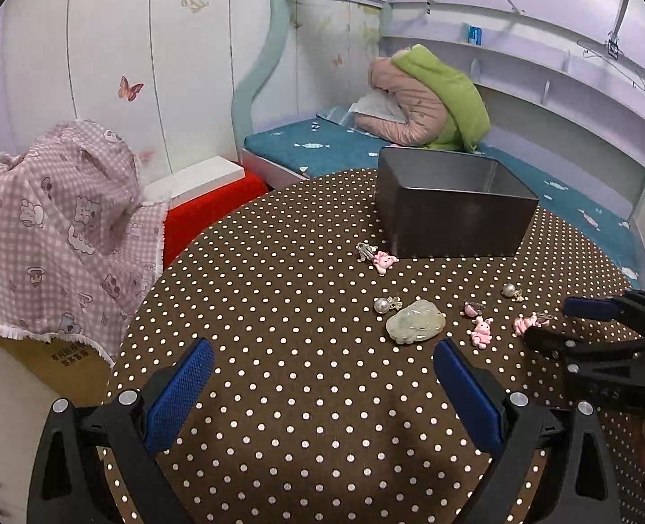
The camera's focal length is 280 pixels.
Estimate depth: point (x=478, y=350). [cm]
16cm

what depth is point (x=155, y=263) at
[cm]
89cm

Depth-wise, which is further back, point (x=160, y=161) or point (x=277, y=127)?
Point (x=277, y=127)

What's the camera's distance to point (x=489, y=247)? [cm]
23cm

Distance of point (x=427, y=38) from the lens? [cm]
122cm

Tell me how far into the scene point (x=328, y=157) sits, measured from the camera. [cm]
111cm

